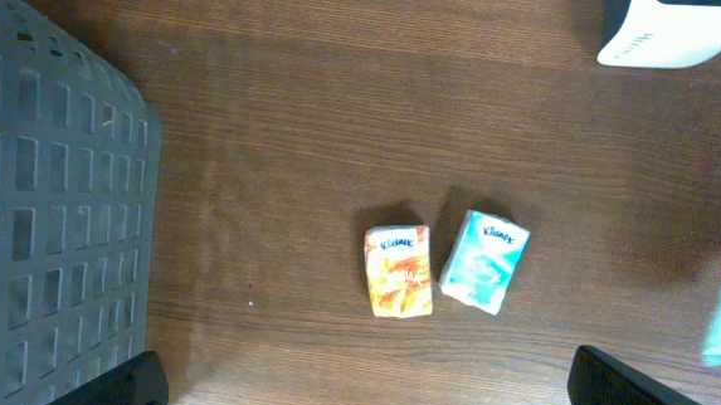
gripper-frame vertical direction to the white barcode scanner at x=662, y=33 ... up
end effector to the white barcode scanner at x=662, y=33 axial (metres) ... 0.27
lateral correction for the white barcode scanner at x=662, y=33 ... right
